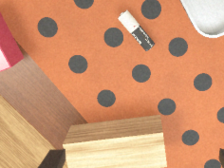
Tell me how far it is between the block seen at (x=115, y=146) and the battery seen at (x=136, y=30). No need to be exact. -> 13 centimeters.
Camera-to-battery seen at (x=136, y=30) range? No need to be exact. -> 39 centimeters.
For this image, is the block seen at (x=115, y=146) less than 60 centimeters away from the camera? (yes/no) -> Yes.
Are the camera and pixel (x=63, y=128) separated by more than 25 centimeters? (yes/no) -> Yes.
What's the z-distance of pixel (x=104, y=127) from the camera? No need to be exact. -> 43 centimeters.
